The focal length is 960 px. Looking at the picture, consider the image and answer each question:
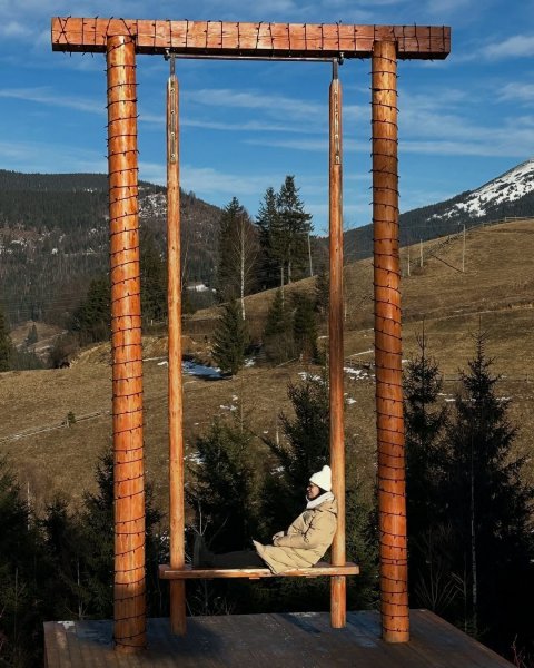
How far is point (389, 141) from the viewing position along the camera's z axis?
8.20 meters

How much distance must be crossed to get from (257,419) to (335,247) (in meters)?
33.4

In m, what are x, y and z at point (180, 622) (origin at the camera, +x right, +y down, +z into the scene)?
(-0.70, 2.35, 7.81)

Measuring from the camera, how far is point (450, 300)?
60875mm

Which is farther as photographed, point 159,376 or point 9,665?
point 159,376

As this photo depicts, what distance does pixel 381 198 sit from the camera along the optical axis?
321 inches

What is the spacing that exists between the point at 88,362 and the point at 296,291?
14.2 metres

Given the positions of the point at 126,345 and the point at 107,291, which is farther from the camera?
the point at 107,291

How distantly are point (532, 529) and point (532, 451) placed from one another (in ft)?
33.6

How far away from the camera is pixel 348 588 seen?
19078 millimetres

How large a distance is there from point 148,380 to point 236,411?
19398mm

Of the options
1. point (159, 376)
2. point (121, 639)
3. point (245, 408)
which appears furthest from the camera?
point (159, 376)

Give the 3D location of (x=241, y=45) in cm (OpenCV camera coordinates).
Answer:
(-21, -242, 802)

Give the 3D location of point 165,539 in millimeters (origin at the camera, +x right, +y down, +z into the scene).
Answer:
(-2925, 5898, 27531)

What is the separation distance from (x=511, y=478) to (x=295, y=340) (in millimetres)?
21308

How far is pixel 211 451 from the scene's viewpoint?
28.0 metres

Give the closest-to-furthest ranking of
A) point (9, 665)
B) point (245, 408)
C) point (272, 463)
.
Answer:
point (9, 665) < point (272, 463) < point (245, 408)

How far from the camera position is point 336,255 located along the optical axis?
8023 mm

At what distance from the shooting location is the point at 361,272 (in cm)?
6944

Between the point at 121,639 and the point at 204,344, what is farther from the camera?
the point at 204,344

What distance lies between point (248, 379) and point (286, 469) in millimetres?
25203

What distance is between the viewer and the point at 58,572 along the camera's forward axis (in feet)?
75.1

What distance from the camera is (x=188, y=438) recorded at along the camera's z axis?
40.2m
